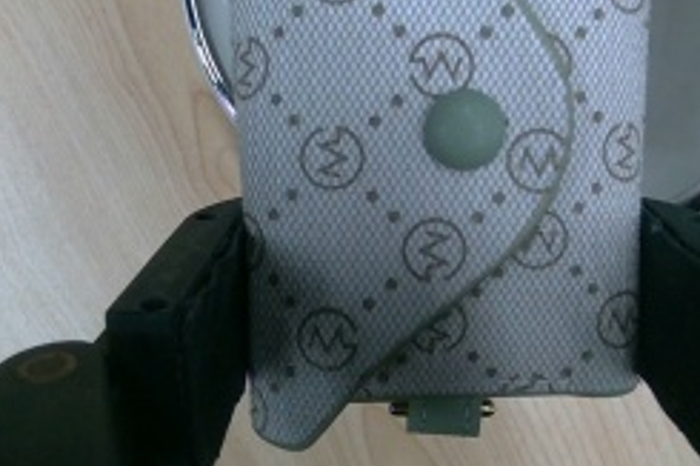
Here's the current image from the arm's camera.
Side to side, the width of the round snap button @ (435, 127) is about 10 mm.
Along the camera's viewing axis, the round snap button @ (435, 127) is 80 mm out.
